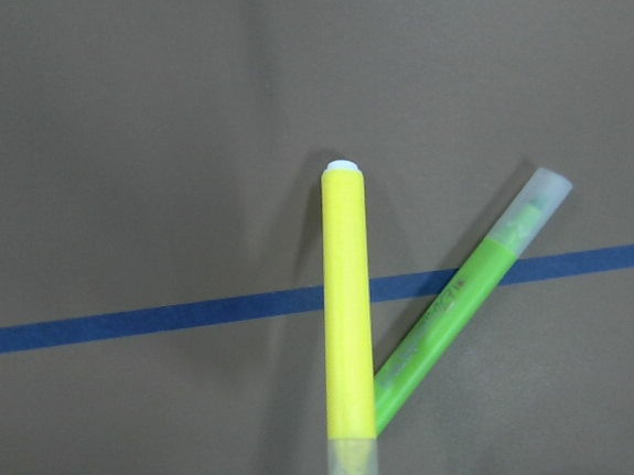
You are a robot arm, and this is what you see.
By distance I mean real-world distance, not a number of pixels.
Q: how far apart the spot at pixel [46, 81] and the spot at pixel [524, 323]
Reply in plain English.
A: Around 21.2 cm, point to point.
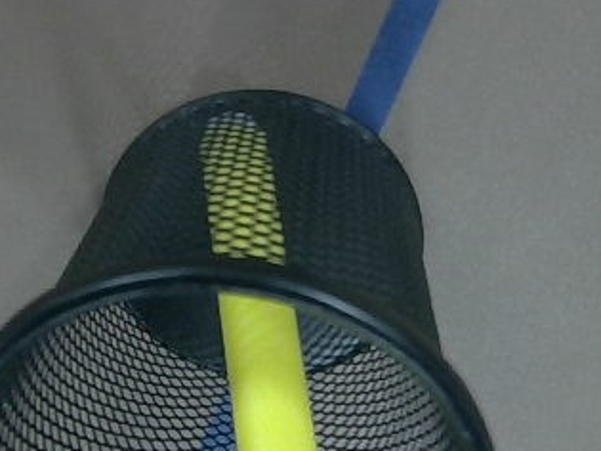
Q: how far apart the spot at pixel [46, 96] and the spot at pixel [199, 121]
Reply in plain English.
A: Around 4.2 cm, point to point.
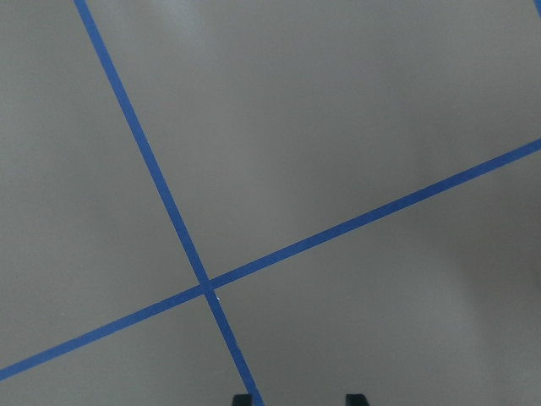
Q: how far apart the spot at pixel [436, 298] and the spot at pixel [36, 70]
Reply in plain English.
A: Around 44.3 cm, point to point.
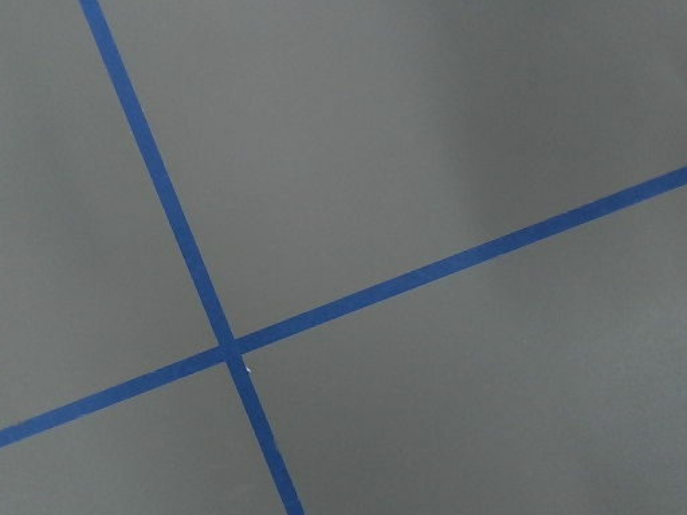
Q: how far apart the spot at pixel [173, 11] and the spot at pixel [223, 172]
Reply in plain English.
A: Around 9.7 cm, point to point.
